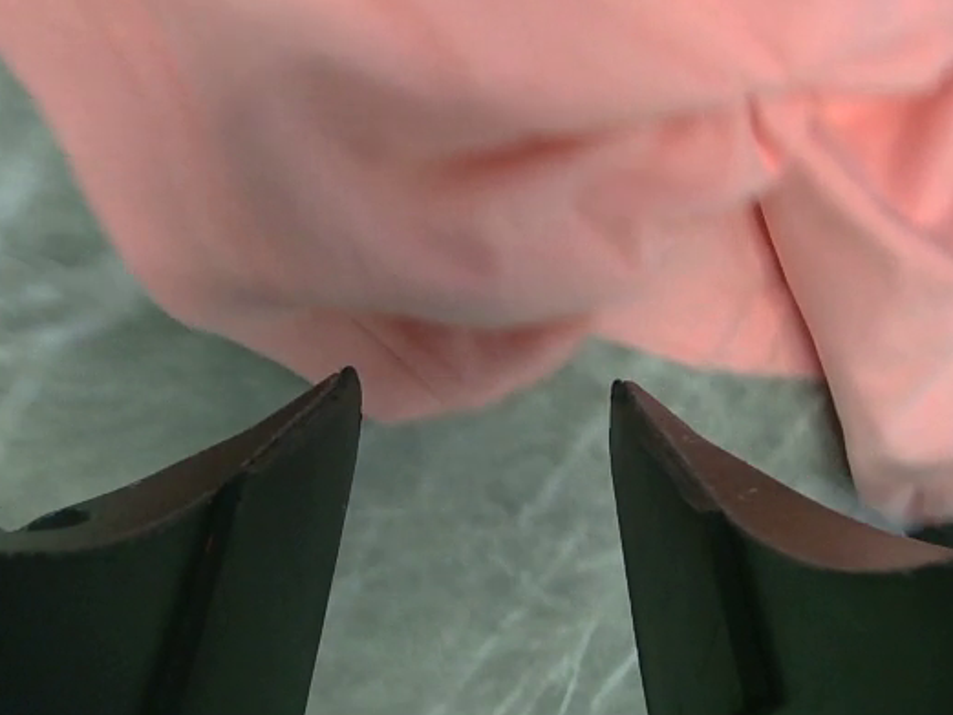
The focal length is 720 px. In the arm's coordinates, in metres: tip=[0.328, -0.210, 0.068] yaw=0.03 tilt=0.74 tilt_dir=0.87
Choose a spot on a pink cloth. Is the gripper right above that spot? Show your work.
Pink cloth: at (845, 149)
Where the gripper would land: (392, 319)
Error right in the image ≈ 0.135 m
Error up in the image ≈ 0.041 m
Image right, in the arm's axes = (cos(yaw), sin(yaw)) = (cos(0.03), sin(0.03)) = (1.000, 0.030)
Image up, in the arm's axes = (-sin(yaw), cos(yaw)) = (-0.030, 1.000)
Move = error right × image right + error up × image up = 0.135 × (1.000, 0.030) + 0.041 × (-0.030, 1.000) = (0.134, 0.045) m
Target = tip + move = (0.328, -0.210) + (0.134, 0.045) = (0.462, -0.165) m
Distance to move = √(0.134² + 0.045²) = 0.141 m
Lined up (within 0.02 m)? 0.141 ≥ 0.02, so no
